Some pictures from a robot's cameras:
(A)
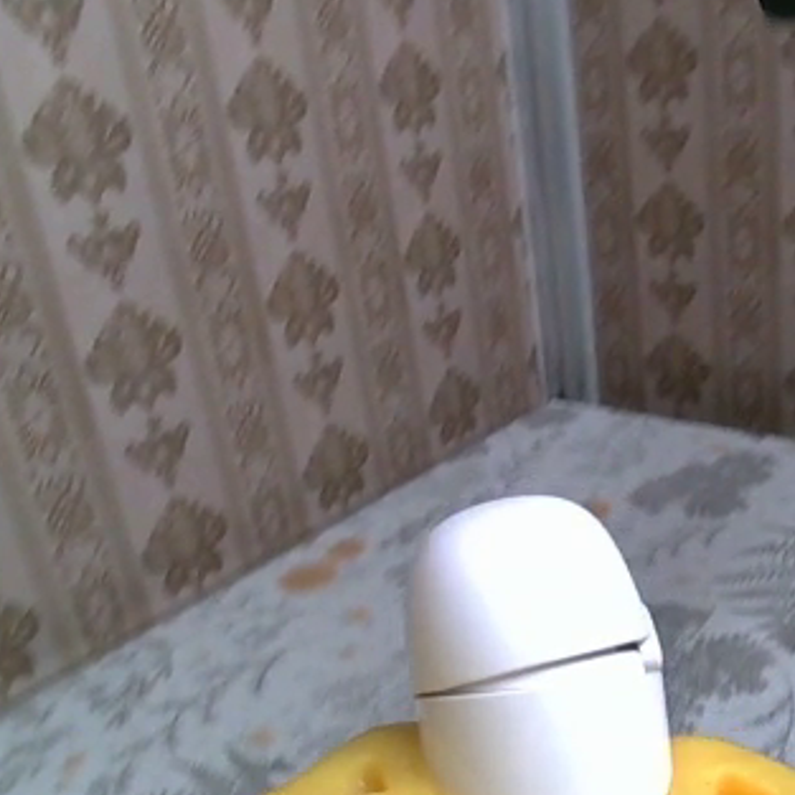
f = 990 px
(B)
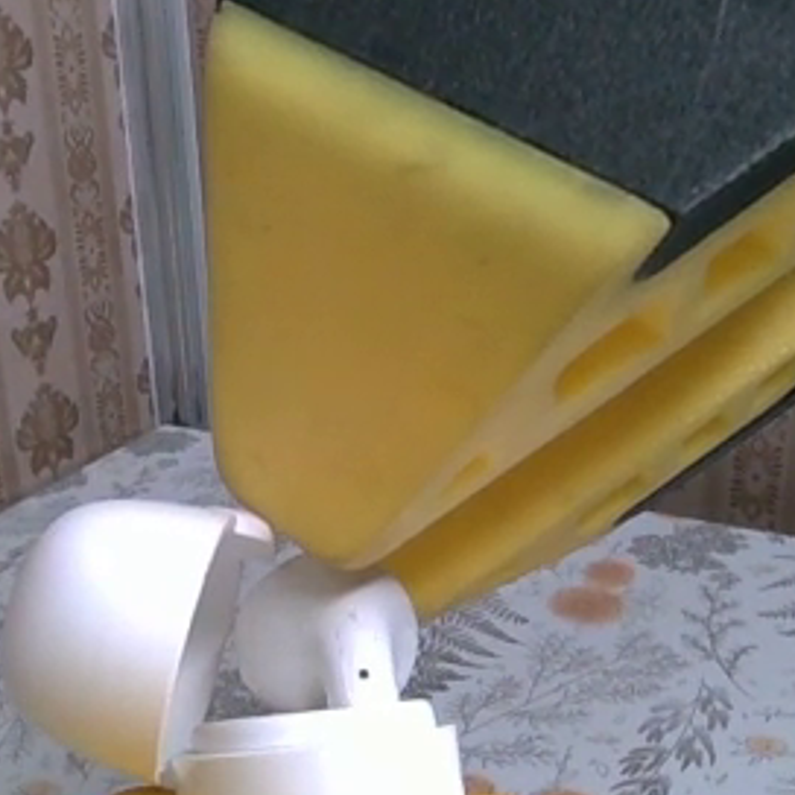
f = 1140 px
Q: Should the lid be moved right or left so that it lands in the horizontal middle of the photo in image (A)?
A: Left
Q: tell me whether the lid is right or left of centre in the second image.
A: Left
